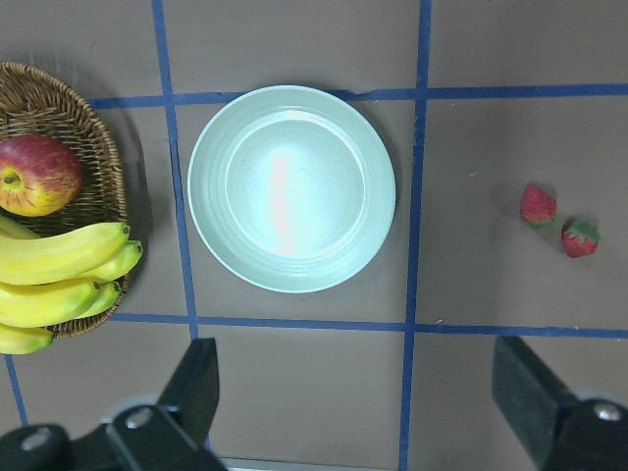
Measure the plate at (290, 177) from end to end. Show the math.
True size ≈ 19.6 cm
Edges: (187, 188), (394, 188)
Apparent size = 394 − 187 = 207 px
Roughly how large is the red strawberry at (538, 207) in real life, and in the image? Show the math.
True size ≈ 3.7 cm
Edges: (538, 187), (538, 228)
Apparent size = 228 − 187 = 41 px
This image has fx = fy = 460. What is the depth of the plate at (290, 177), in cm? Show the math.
Depth = focal length × true size / apparent size = 460 × 19.6 / 207 = 43.6 cm
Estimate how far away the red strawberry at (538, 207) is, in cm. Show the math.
Depth = focal length × true size / apparent size = 460 × 3.7 / 41 = 41.5 cm
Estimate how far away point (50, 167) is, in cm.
41.3
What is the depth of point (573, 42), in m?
0.389
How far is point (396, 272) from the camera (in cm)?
46.8
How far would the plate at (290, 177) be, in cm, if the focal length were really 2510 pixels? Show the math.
Depth = focal length × true size / apparent size = 2510 × 19.6 / 207 = 237.7 cm
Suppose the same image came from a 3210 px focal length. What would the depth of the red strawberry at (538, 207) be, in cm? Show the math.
Depth = focal length × true size / apparent size = 3210 × 3.7 / 41 = 289.7 cm
